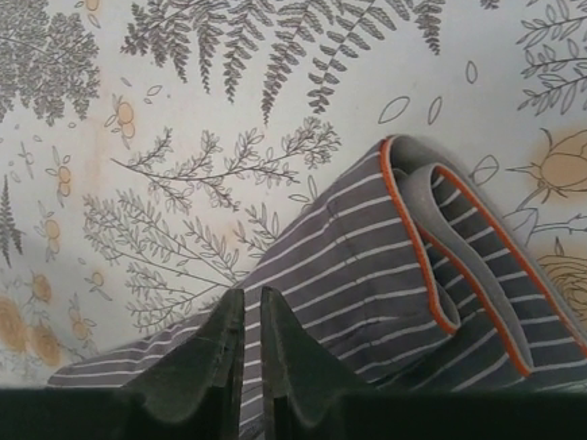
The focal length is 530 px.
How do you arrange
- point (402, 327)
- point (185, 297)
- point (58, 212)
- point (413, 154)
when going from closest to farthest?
point (402, 327), point (413, 154), point (185, 297), point (58, 212)

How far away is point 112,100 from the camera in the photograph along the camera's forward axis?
9.60 inches

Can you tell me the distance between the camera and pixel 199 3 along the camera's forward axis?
207 mm

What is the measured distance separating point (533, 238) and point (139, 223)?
17.1 centimetres

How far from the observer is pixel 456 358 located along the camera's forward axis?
152 millimetres

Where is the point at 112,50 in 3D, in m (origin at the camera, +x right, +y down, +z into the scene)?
(-0.082, -0.077, 0.237)

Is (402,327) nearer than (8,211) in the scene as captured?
Yes

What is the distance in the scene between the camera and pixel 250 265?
221mm

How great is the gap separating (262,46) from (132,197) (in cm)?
10.0

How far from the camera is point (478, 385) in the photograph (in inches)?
6.00

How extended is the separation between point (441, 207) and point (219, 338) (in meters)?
0.085

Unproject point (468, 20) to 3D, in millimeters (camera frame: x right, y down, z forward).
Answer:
(51, -58, 159)

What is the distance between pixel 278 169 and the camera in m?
0.204

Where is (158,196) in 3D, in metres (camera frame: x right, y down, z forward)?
(-0.062, -0.011, 0.241)

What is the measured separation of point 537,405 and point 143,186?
0.229m

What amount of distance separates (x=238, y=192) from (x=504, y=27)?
11.2 cm

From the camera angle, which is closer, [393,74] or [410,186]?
[410,186]

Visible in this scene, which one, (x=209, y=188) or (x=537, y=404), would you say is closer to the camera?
(x=537, y=404)

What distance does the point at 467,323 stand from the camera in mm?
150

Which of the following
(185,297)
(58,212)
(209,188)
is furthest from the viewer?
(58,212)

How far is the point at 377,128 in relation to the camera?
181 millimetres

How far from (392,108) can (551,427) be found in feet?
0.500

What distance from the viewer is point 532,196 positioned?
0.526 feet
